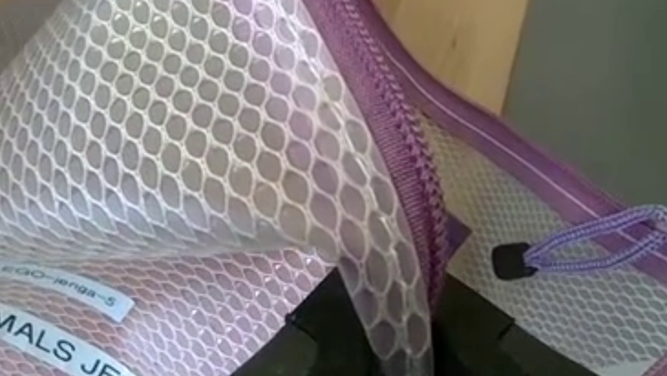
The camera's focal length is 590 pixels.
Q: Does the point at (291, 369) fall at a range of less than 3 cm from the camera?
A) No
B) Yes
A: A
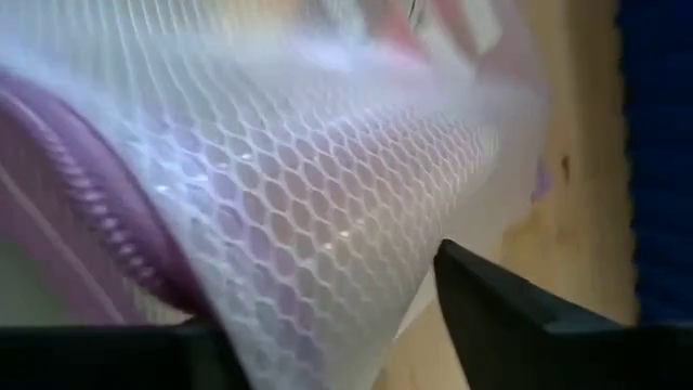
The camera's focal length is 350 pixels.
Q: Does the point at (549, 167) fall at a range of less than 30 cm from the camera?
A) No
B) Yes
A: B
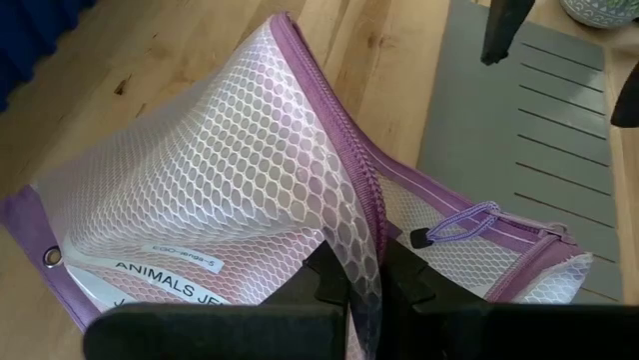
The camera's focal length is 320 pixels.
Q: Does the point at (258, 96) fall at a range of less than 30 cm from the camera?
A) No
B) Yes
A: B
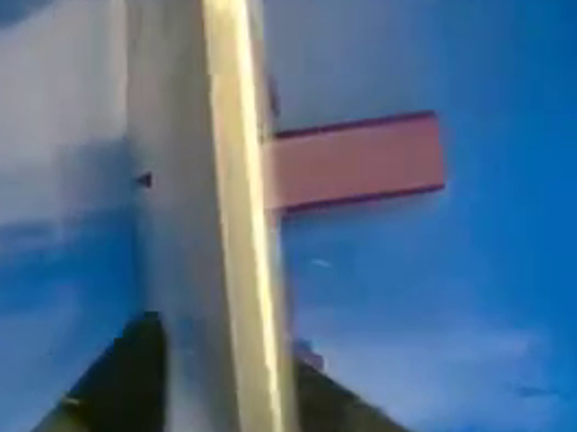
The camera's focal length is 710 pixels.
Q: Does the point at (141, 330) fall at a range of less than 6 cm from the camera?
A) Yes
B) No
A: B
